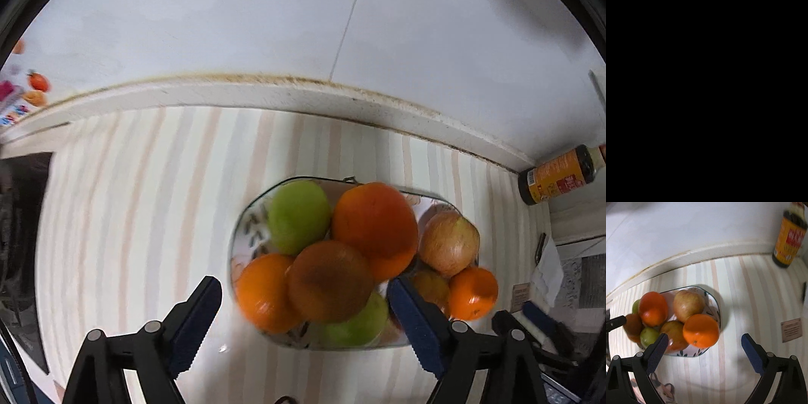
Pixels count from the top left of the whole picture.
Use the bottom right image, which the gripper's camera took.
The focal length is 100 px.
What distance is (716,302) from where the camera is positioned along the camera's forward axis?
0.193 m

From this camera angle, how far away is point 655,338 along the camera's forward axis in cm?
17.9

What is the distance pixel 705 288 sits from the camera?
0.795ft

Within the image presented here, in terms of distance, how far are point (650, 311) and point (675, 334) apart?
77 mm

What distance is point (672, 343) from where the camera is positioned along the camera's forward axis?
0.156 m

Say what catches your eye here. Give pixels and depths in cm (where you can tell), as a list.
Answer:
- sauce bottle (789,238)
- patterned fruit plate (714,301): 19.5 cm
- bright orange (701,330): 13.9 cm
- reddish apple (688,305): 16.5 cm
- brownish orange (634,338): 18.7 cm
- brown label card (791,330)

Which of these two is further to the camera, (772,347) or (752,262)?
(752,262)

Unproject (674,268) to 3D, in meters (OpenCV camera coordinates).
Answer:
(-0.105, -0.114, 0.291)

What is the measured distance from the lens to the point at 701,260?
0.888 ft

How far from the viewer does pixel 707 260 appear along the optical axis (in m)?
0.270

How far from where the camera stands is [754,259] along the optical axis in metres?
0.236

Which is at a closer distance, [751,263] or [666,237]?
[666,237]

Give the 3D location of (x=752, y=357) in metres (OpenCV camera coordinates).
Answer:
(0.045, 0.052, 0.075)

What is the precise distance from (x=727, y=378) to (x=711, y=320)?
0.489ft

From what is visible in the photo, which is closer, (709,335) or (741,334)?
(709,335)

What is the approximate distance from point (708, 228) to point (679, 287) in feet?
0.582

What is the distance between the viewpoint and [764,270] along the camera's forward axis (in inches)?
8.63

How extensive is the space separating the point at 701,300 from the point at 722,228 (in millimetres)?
181
